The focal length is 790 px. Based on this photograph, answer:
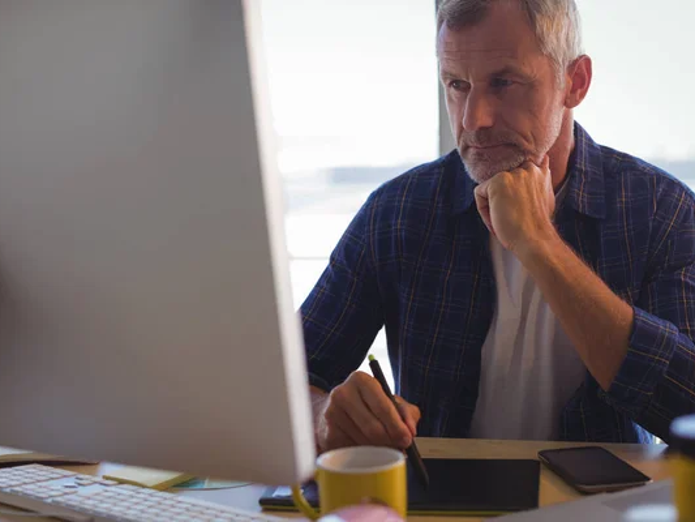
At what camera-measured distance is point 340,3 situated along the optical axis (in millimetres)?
2891

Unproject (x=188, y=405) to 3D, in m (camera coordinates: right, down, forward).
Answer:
(-0.13, 0.12, 0.65)

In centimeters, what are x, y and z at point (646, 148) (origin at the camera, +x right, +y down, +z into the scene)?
(107, -41, 285)

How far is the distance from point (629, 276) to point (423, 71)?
61.4 inches

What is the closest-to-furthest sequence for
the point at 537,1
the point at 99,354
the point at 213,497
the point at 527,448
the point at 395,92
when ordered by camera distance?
1. the point at 99,354
2. the point at 213,497
3. the point at 527,448
4. the point at 537,1
5. the point at 395,92

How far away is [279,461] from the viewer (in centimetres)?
61

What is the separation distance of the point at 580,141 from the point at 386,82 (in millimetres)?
1389

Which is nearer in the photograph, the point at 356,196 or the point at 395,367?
the point at 395,367

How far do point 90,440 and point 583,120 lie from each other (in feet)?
7.86

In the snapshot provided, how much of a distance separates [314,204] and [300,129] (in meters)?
0.36

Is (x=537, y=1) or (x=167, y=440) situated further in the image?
(x=537, y=1)

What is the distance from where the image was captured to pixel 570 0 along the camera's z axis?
1579mm

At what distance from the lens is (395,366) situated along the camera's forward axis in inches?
63.5

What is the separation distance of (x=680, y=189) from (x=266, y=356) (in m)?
1.17

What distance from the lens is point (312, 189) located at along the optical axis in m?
3.25

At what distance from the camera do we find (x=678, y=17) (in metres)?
2.75

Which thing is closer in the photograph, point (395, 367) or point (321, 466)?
point (321, 466)

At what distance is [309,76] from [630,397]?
207 centimetres

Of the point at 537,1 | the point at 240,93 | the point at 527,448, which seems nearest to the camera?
the point at 240,93

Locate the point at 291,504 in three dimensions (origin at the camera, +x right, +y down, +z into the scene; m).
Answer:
(-0.06, 0.28, 0.90)

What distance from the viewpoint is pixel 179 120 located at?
62cm

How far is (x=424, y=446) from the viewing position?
1147 mm

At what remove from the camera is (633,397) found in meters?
1.24
